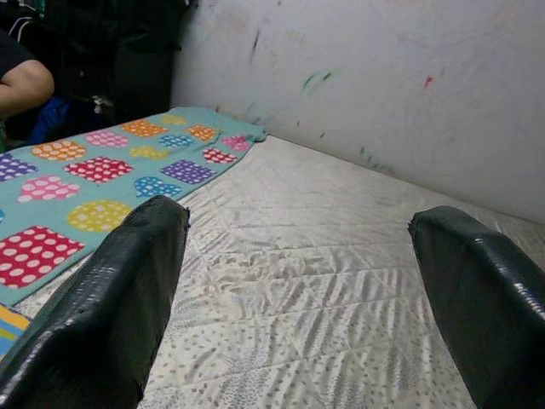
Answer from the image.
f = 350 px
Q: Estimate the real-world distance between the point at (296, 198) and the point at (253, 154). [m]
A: about 0.313 m
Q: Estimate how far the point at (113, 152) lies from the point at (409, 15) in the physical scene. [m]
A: about 1.083 m
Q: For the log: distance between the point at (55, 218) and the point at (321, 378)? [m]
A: about 0.596 m
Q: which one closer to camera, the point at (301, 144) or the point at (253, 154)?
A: the point at (253, 154)
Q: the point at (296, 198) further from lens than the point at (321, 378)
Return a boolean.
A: true
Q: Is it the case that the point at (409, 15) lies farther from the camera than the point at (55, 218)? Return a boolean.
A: true
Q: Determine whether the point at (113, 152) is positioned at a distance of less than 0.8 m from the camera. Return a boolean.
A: false
